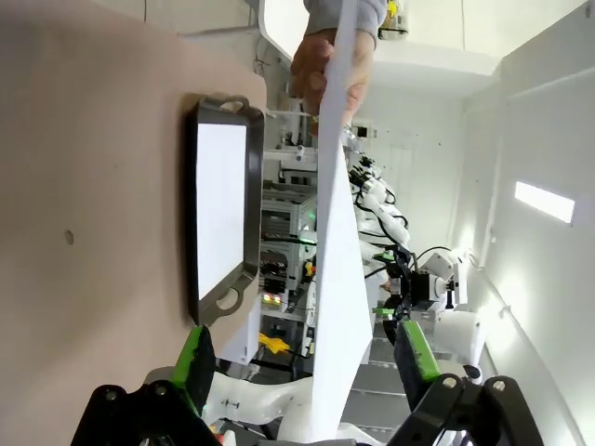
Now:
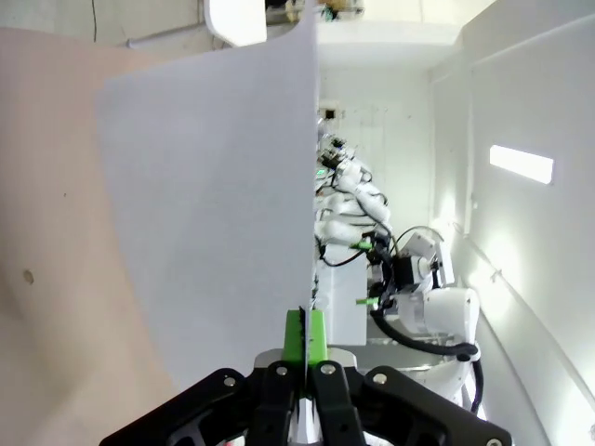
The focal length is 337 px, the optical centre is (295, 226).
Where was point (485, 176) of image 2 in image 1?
[508, 210]
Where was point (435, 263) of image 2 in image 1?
[451, 283]
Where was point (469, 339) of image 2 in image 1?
[473, 363]
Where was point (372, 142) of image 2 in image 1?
[400, 164]
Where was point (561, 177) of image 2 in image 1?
[580, 219]
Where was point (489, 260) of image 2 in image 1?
[500, 295]
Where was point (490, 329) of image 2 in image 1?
[490, 361]
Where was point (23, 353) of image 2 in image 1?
[50, 308]
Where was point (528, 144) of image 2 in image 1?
[553, 184]
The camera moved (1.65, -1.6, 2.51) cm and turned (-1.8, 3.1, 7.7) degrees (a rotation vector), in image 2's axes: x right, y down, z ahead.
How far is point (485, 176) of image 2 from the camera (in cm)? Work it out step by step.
In image 1: (508, 210)
Lens distortion: too large to triangulate
Estimated depth ~ 307.8 cm
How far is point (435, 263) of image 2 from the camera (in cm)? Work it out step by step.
In image 1: (451, 283)
Lens distortion: too large to triangulate
Estimated depth ~ 57.2 cm
